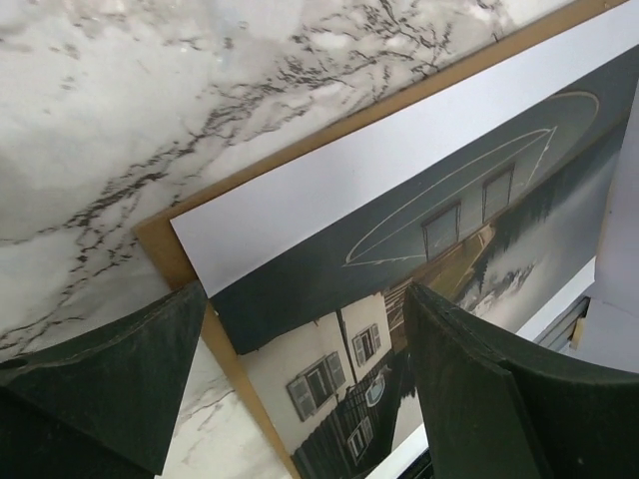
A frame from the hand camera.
Which is closer to the camera if you compare pixel <14, 181> and pixel <585, 391>?
Answer: Pixel <585, 391>
How far back is pixel <545, 328> relative to pixel <302, 296>, as seen by the camera? Roughly is fine.
Answer: About 25 cm
Measure the straight-line distance from pixel <585, 391> to pixel <14, 181>. Roughly is fine.
Answer: About 14 cm
